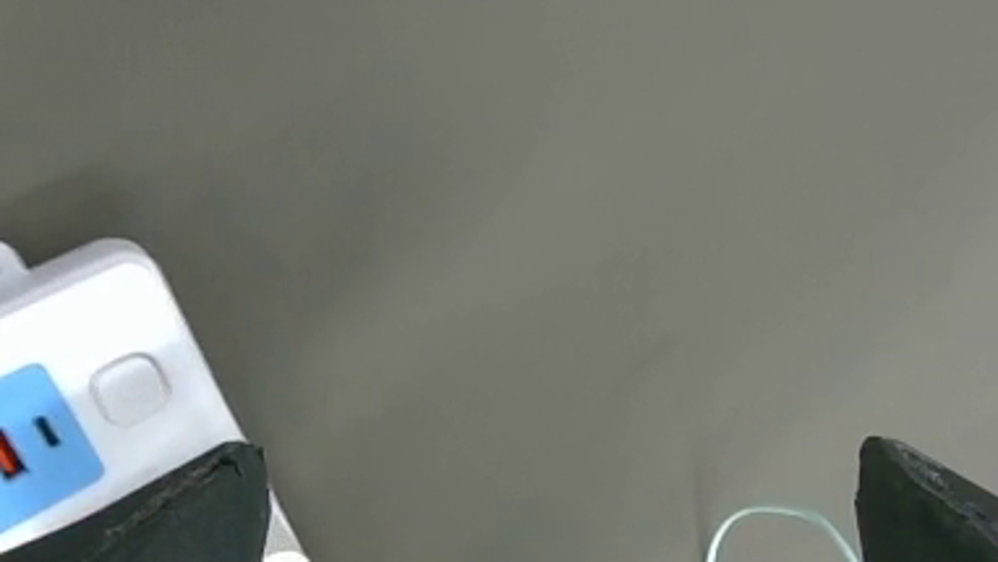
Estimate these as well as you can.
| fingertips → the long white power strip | 146 mm. |
